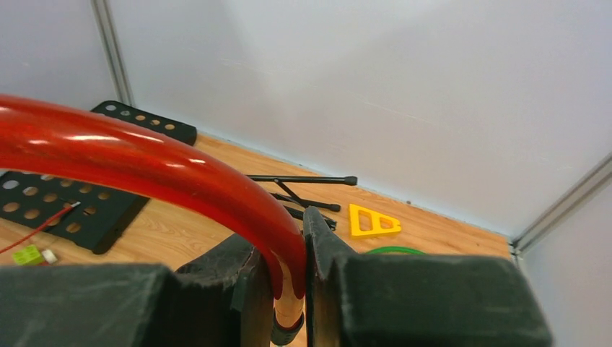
Prompt: Compute the depth of point (x=240, y=201) in camera coordinates. No need to be exact.
Response: 7 cm

Prompt: Compute the depth of point (x=43, y=26) in camera coordinates. No need to be exact.
Response: 66 cm

Prompt: Compute the depth of point (x=414, y=234) in camera coordinates. No need to be exact.
Response: 76 cm

Prompt: Compute the depth of point (x=468, y=82) in camera coordinates. No need to be exact.
Response: 62 cm

Prompt: Compute the depth of point (x=380, y=91) in camera coordinates. No need to be exact.
Response: 69 cm

